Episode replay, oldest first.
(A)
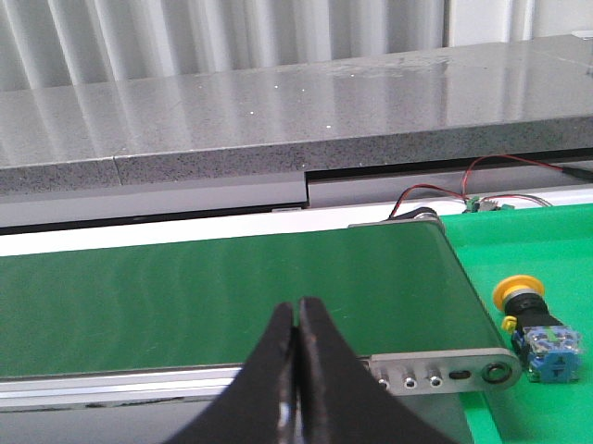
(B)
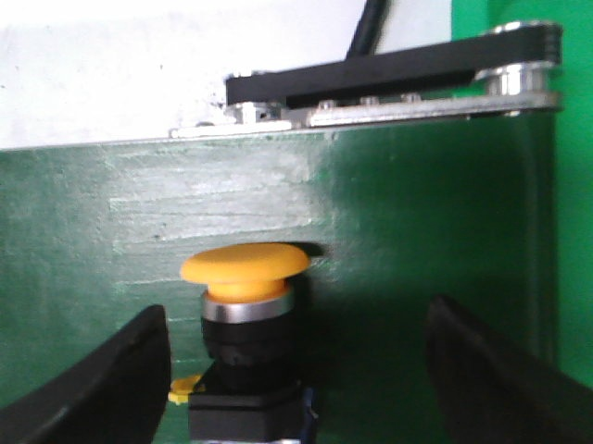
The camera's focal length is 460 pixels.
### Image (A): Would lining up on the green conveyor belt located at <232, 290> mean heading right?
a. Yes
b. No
b.

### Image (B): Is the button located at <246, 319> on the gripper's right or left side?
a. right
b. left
b.

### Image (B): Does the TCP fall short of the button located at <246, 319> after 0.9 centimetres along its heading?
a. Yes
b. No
a.

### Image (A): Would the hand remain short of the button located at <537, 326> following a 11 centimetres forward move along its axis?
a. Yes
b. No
a.

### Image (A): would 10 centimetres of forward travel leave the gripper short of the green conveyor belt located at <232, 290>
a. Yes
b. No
a.

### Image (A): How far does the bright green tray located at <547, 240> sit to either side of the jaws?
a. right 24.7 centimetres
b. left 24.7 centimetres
a.

